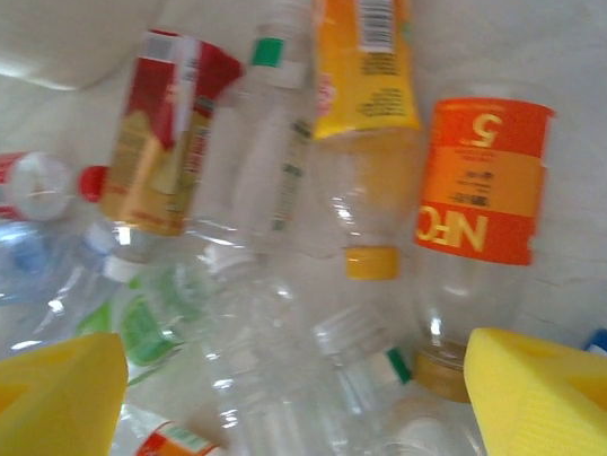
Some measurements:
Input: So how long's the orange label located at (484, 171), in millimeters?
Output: 74 mm end to end.
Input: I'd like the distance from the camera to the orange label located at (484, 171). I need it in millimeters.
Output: Roughly 204 mm.
